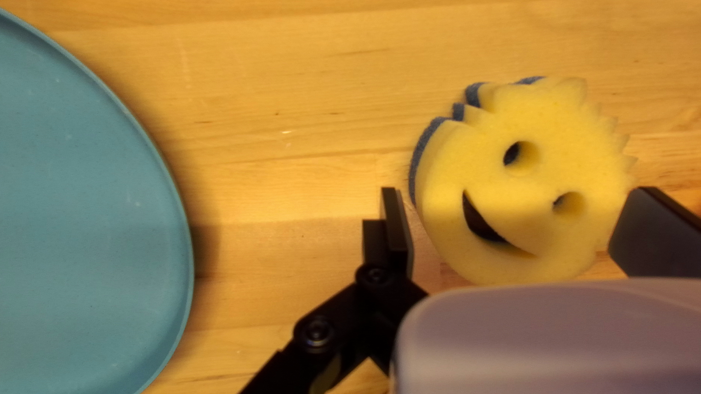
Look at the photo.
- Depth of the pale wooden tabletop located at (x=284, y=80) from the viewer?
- 19.9 cm
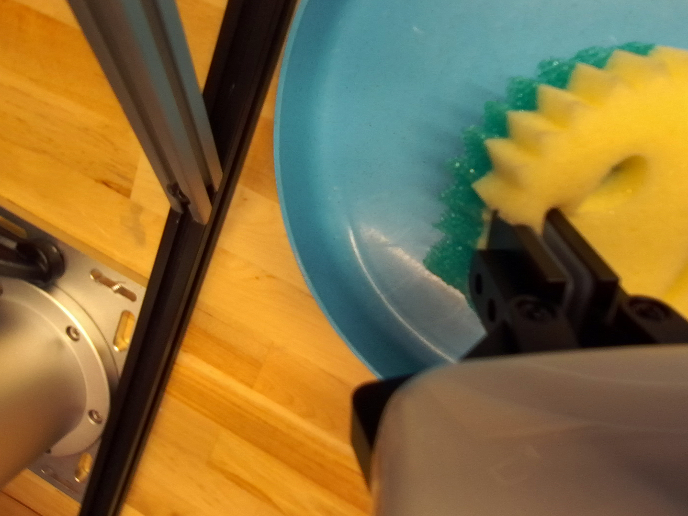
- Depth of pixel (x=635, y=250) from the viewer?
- 16.7 cm
